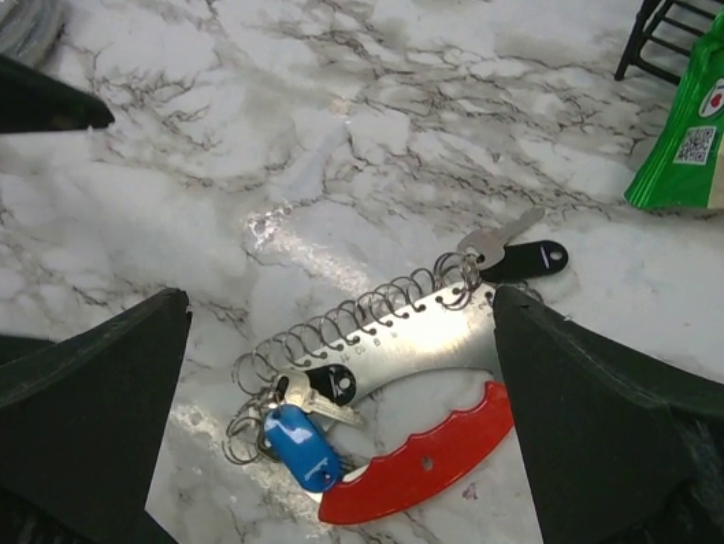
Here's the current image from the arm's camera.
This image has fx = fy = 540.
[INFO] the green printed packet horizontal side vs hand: Right
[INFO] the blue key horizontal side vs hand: Left
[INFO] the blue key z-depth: 272mm
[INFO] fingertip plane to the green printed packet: 103mm
